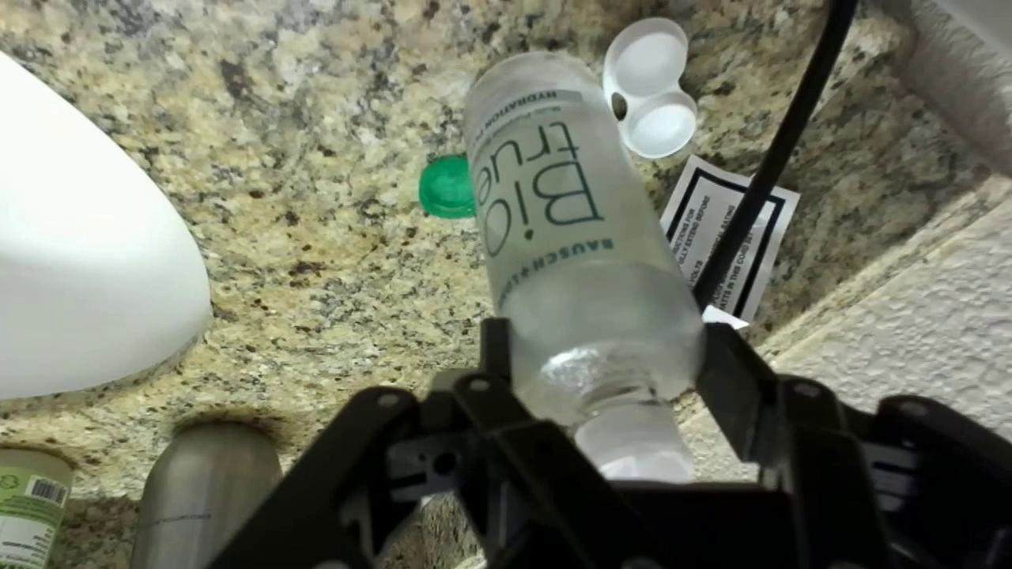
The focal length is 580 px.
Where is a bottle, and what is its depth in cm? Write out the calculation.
Location: (581, 225)
Edges: (491, 295), (671, 251)
Apparent span = sqrt((671 - 491)**2 + (295 - 251)**2) = 185 px
Real span ~ 5.4 cm
Distance from the camera = focal length * real span / apparent span = 580 * 5.4 / 185 = 16.9 cm
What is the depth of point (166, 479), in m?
0.394
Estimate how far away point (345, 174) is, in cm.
26.6
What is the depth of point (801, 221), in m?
0.251
